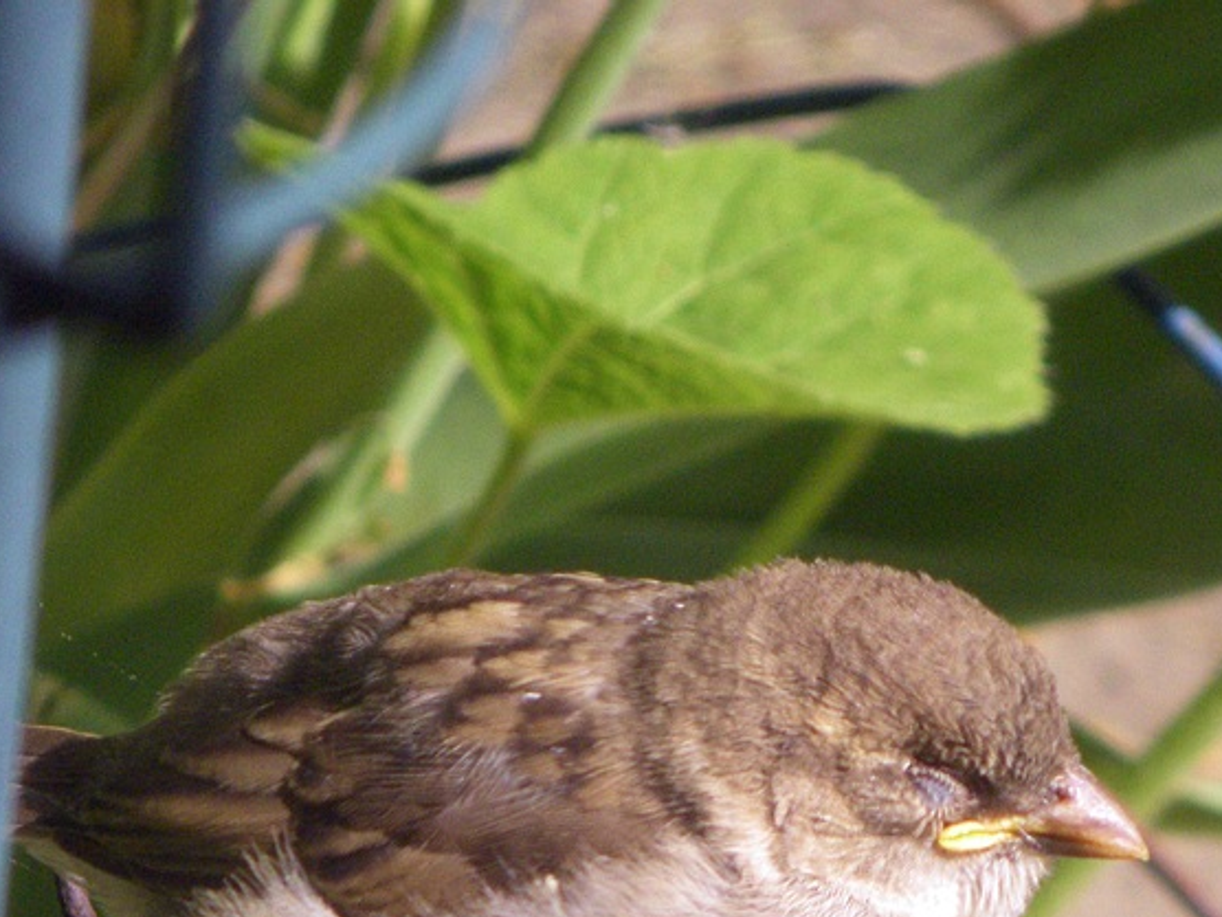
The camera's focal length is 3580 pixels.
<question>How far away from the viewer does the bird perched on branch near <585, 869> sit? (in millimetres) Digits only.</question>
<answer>293</answer>
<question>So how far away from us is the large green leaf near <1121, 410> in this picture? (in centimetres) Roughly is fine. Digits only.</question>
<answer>42</answer>
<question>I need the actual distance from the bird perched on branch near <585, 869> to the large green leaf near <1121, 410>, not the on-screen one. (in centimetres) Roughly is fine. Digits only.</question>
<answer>15</answer>
